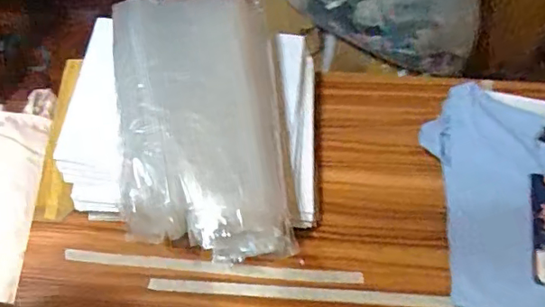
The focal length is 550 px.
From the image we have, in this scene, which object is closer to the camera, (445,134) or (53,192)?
(53,192)

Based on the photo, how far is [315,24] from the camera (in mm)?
1456

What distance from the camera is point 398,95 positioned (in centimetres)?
70.2

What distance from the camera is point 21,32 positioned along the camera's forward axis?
1.486 m

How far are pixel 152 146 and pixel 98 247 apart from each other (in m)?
0.159

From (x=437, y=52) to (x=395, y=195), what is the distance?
2.841 ft

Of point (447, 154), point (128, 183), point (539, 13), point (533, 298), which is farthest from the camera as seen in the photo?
point (539, 13)

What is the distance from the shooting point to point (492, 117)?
0.642 metres

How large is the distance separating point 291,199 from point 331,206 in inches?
2.59

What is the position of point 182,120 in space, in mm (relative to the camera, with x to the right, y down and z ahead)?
(-83, -29, 495)

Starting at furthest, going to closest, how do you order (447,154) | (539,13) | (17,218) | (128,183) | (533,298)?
(539,13), (17,218), (447,154), (533,298), (128,183)

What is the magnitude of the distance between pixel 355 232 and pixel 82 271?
0.984 feet

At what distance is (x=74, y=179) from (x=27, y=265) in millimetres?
106

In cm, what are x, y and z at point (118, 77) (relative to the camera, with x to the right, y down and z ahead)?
(-15.0, -7.3, 52.1)

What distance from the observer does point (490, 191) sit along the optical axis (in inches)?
24.44

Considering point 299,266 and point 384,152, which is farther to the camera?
point 384,152

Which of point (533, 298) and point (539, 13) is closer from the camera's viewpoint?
point (533, 298)

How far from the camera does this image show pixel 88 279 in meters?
0.553

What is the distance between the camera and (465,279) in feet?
1.933

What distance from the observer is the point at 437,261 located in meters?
0.605

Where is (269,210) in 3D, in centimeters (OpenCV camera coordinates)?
(-0.5, 5.4, 51.2)

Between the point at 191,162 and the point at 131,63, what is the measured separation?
4.75 inches

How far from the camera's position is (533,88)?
2.386 ft
